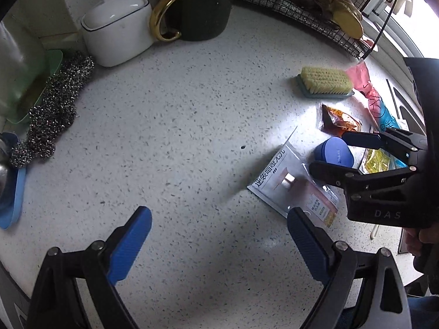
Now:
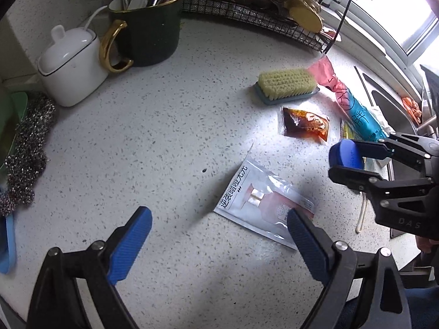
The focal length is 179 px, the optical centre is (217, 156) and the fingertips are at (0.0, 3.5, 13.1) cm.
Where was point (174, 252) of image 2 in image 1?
[200, 225]
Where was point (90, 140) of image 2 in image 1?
[127, 101]
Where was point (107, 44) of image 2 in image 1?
[160, 12]
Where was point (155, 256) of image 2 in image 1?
[179, 227]
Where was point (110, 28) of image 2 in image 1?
out of view
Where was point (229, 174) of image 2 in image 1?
[267, 155]
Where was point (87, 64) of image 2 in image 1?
[136, 27]
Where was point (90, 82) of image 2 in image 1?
[135, 46]
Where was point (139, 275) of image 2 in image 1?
[156, 245]
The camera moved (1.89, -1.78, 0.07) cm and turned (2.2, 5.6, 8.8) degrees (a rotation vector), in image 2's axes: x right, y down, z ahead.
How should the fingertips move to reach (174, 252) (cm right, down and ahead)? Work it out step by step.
In image 1: (200, 225)
Lens distortion: too large to triangulate
Depth by eye ≈ 13.9 cm
Right of the camera ≈ -3.8 cm
Down from the camera ≈ 8.5 cm
From the fingertips = (right, down, depth) − fingertips = (-3.8, 8.5, 13.9) − (0.0, 3.5, 13.1) = (-3.8, 5.0, 0.8) cm
Between the fingers? no
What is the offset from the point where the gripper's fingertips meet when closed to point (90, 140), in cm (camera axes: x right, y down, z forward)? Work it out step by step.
In image 1: (127, 101)
Lens distortion: too large to triangulate
Depth by eye ≈ 15.6 cm
Right of the camera ≈ -13.6 cm
Down from the camera ≈ -1.7 cm
From the fingertips = (right, down, depth) − fingertips = (-13.6, -1.7, 15.6) − (0.0, 3.5, 13.1) = (-13.6, -5.2, 2.5) cm
Between the fingers? no
